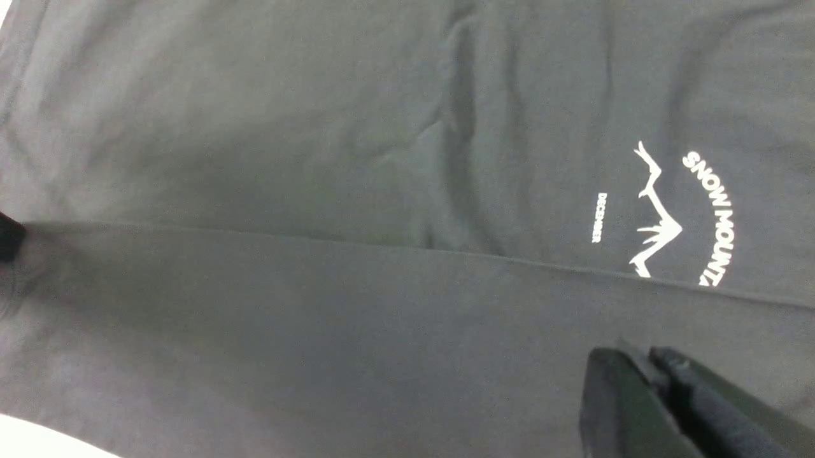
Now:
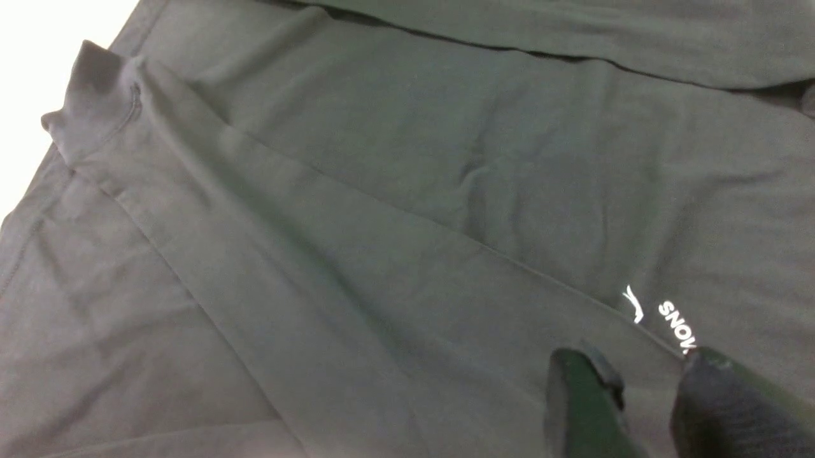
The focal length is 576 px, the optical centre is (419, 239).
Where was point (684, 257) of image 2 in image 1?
[702, 103]
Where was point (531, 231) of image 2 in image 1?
[532, 89]
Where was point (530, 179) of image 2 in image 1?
[529, 30]
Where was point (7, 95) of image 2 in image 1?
out of view
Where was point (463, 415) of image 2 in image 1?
[469, 290]
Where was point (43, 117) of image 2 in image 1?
out of view
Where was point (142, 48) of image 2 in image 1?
out of view
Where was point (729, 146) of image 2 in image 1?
out of view
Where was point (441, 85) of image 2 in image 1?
out of view
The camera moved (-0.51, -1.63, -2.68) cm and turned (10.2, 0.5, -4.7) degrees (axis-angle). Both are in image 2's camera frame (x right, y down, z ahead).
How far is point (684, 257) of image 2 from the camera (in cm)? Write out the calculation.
Same point in image 1: (702, 103)
Lens distortion: small
Without the rotation = (702, 103) rotated by (-10.2, -0.5, 4.7) degrees = (695, 231)
Shift in y = 231 - 257 = -26 px
Pixels from centre = 231 - 239 = -8 px
Depth = (focal length × move down - pixels from centre × move ahead) / shift = (576 × (-1.63) - (-8) × (-2.68)) / (-26) = (-938.88 - 21.44) / (-26) = -960.32 / (-26) = 36.9 cm
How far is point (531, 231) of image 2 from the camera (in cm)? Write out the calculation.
Same point in image 1: (532, 89)
Lens distortion: small
Without the rotation = (532, 89) rotated by (-10.2, -0.5, 4.7) degrees = (531, 204)
Shift in y = 204 - 231 = -27 px
Pixels from centre = 204 - 239 = -35 px
Depth = (focal length × move down - pixels from centre × move ahead) / shift = (576 × (-1.63) - (-35) × (-2.68)) / (-27) = (-938.88 - 93.8) / (-27) = -1032.68 / (-27) = 38.2 cm
